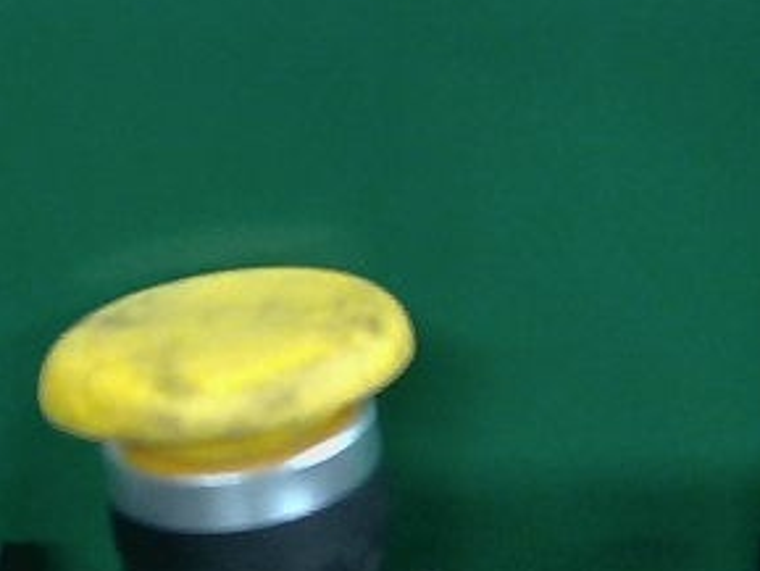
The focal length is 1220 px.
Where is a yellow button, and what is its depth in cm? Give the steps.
Pixel: (227, 369)
Opposite edges: (39, 393), (412, 346)
Span in the image = √((412 − 39)² + (393 − 346)²) = 376 px
Real span ≈ 4.0 cm
Distance = focal length × real span / span in the image = 1220 × 4.0 / 376 = 13.0 cm
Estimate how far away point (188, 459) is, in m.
0.121
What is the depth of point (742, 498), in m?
0.145
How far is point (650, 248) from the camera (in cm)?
14.1
